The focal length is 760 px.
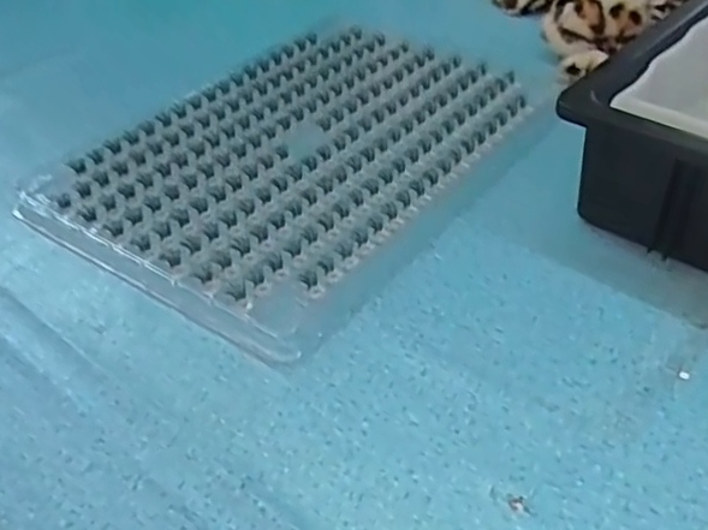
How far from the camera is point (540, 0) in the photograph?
77.3 cm

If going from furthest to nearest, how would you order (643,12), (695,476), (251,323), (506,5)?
(506,5), (643,12), (251,323), (695,476)

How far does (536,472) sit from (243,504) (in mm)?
139

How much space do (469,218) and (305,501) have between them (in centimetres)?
23.8

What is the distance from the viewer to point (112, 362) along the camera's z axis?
16.61 inches

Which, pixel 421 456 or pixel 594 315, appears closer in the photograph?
pixel 421 456

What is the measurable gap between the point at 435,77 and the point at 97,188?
0.304 metres

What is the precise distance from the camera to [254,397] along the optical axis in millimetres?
403

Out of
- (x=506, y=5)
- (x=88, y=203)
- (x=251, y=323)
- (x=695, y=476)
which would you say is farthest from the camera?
(x=506, y=5)

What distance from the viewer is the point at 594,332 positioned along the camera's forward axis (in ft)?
1.411

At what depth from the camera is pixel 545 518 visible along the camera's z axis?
1.127 ft

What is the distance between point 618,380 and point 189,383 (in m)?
0.229

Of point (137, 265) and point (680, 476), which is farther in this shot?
point (137, 265)

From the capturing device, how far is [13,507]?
0.356 meters

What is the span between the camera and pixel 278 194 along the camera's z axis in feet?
1.757

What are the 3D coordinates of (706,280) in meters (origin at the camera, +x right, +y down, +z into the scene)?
(0.213, 0.009, 0.459)

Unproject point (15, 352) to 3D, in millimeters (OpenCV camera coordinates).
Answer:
(-186, 48, 420)

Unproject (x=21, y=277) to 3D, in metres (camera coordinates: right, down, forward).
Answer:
(-0.213, 0.008, 0.489)

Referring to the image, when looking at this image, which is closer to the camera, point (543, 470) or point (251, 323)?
point (543, 470)

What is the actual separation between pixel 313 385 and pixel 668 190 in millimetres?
232

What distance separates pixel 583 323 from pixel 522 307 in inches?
1.41

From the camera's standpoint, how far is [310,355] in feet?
1.396

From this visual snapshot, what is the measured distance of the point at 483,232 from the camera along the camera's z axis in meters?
0.507
